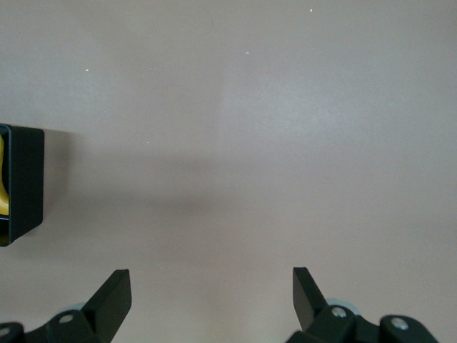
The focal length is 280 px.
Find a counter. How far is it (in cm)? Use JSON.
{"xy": [250, 142], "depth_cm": 58.9}
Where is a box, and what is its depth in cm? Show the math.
Position in the image: (25, 183)
Edges: (22, 127), (22, 235)
Apparent size = 235 - 127 = 108 px
Actual size: about 22.6 cm
Distance = focal length * actual size / apparent size = 280 * 22.6 / 108 = 58.6 cm
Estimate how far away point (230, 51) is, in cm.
56.3
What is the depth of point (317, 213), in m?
0.604
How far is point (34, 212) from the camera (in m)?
0.603
